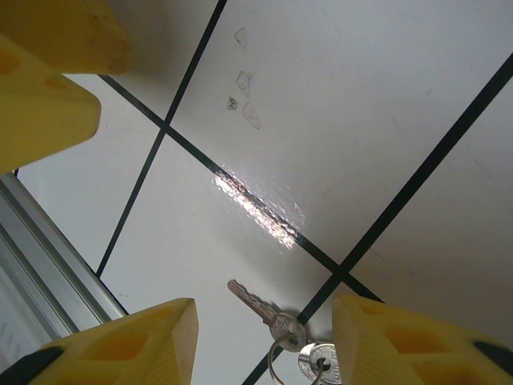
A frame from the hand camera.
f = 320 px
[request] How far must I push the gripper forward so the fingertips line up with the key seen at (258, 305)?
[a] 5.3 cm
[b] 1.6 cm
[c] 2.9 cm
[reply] [c] 2.9 cm
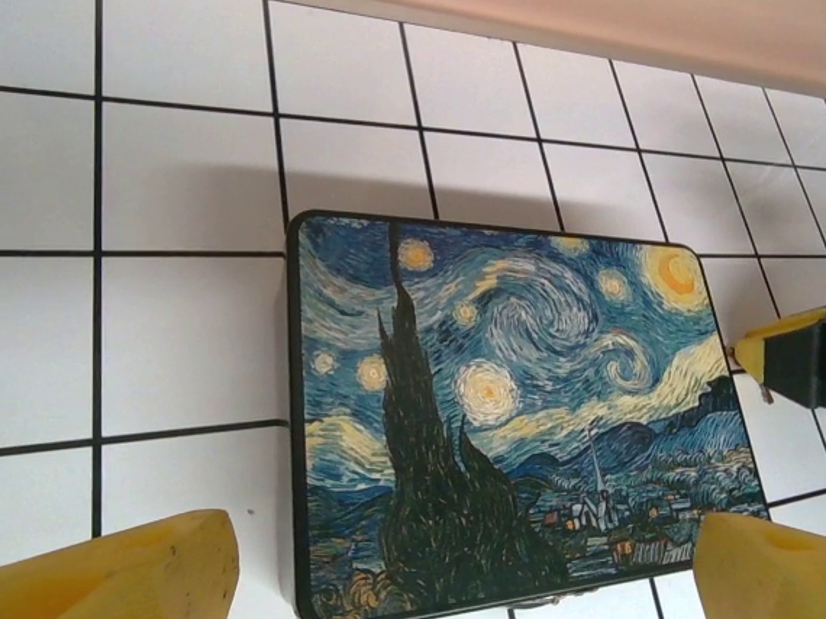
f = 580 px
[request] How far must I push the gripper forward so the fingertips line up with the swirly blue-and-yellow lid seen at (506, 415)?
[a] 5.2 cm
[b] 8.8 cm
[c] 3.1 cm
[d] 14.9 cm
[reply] [d] 14.9 cm
